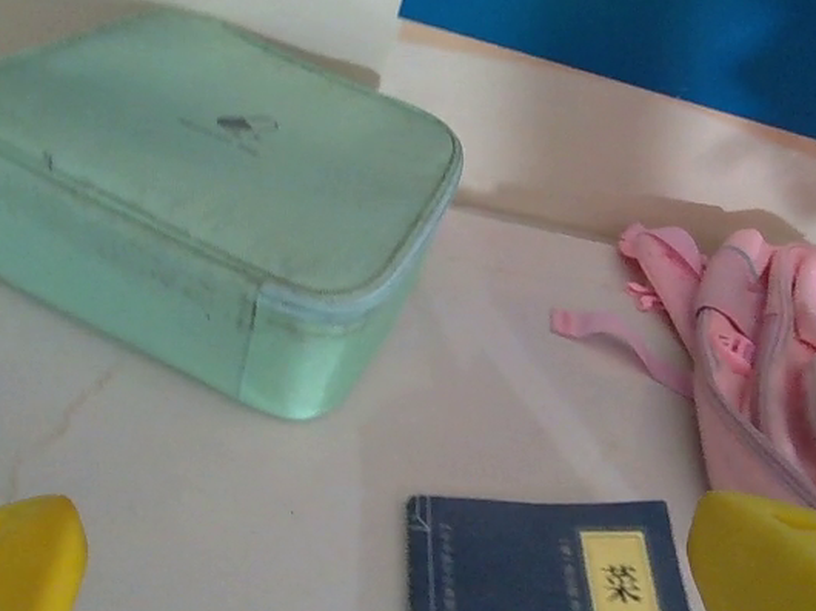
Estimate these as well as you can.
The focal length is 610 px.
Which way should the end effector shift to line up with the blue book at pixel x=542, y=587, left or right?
right
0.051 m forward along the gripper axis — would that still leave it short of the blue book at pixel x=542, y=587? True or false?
true
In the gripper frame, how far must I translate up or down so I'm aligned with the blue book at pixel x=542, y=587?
down: 0.171 m
